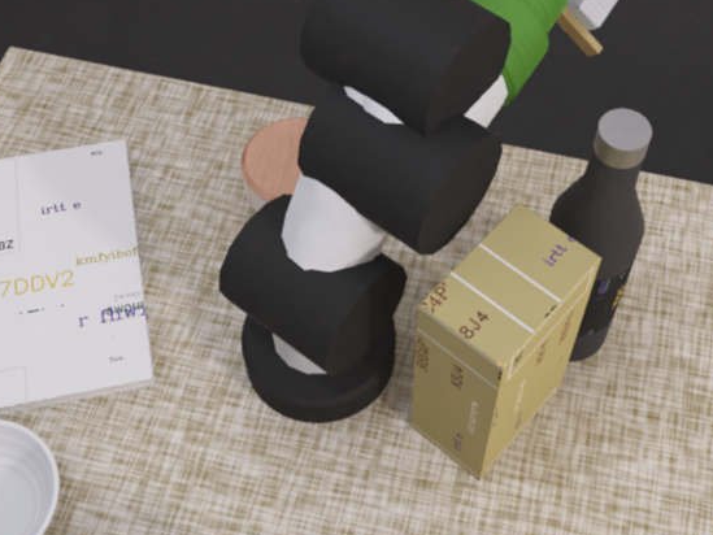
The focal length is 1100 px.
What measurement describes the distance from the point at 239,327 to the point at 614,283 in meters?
0.275

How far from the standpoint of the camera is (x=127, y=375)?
0.779 metres

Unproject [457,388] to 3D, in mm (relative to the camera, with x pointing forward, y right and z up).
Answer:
(662, 61, -73)

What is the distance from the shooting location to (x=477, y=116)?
0.634 m

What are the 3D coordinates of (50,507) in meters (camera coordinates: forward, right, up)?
(0.718, -0.194, -0.152)

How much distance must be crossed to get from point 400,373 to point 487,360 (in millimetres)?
189

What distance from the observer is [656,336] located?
0.799 metres

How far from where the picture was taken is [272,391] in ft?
2.452

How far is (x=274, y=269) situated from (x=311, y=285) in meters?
0.026

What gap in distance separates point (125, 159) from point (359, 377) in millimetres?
275

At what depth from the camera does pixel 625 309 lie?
81.1 centimetres

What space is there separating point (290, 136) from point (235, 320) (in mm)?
151

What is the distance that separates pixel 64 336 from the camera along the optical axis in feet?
2.612

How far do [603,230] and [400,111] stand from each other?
153mm

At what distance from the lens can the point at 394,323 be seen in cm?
77.3

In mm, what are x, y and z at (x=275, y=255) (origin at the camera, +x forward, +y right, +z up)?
(676, -49, 8)

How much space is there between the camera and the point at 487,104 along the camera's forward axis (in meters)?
0.639

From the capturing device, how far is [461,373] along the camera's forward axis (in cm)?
64.2
